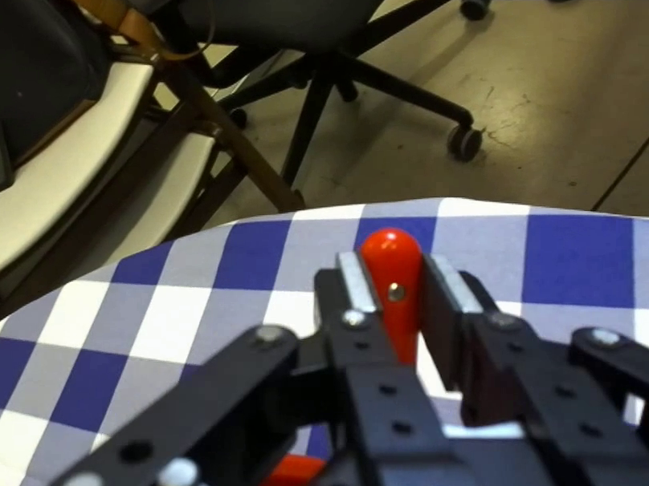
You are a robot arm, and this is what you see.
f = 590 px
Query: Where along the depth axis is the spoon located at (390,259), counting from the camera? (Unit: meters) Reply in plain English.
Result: Seen from the camera, the spoon located at (390,259) lies at a depth of 0.164 m.
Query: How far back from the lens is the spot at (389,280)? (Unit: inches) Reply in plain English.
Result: From the lens, the spot at (389,280) is about 6.5 in away.
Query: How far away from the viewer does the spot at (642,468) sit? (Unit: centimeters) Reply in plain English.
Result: The distance from the camera to the spot at (642,468) is 8.2 cm.
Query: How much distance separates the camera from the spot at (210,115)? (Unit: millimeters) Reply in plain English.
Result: Looking through the camera, the spot at (210,115) is about 861 mm away.
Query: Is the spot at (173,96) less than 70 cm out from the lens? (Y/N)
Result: N
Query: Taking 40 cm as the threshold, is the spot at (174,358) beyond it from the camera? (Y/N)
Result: N
